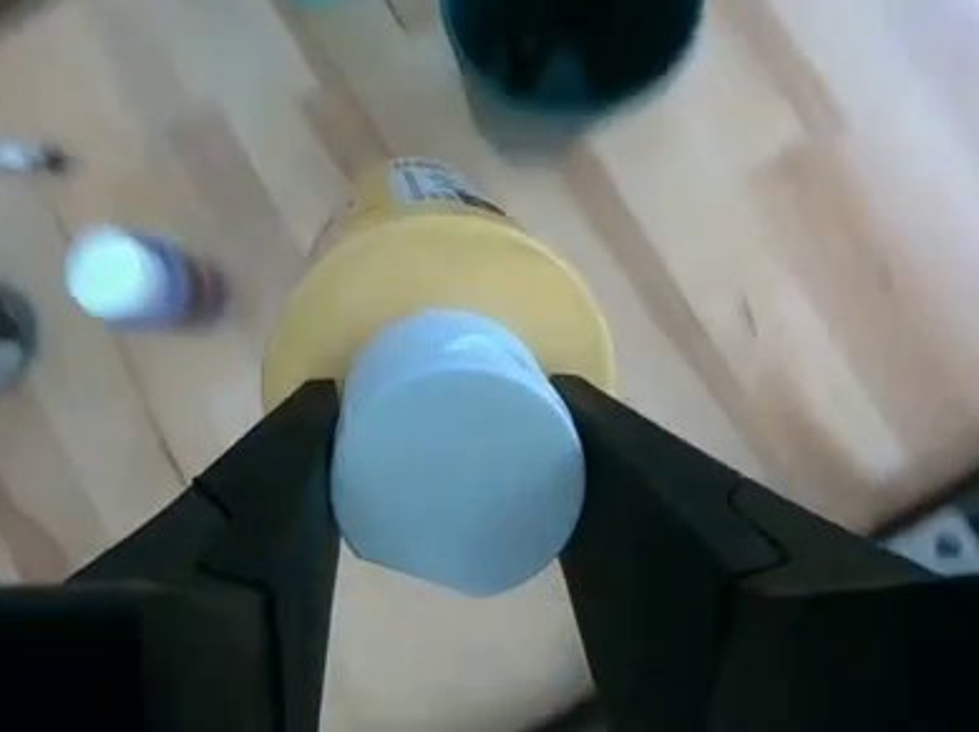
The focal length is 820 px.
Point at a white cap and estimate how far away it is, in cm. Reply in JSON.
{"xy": [461, 471], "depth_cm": 8.3}
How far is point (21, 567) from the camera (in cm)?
35.3
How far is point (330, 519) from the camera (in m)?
0.088
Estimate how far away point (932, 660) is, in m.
0.041
